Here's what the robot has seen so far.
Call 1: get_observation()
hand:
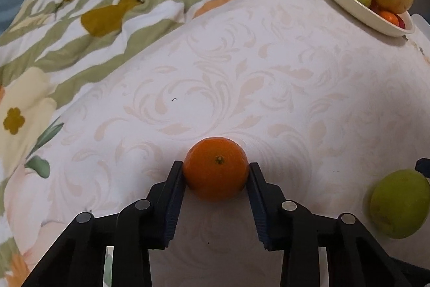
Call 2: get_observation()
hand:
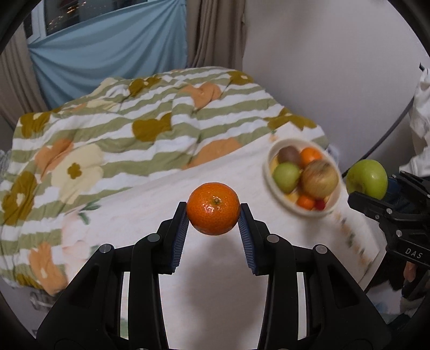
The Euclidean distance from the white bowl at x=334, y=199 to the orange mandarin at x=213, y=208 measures 32.6 cm.
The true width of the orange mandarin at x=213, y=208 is 3.5 cm.
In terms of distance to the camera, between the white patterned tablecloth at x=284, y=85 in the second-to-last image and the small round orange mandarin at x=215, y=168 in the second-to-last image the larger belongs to the white patterned tablecloth.
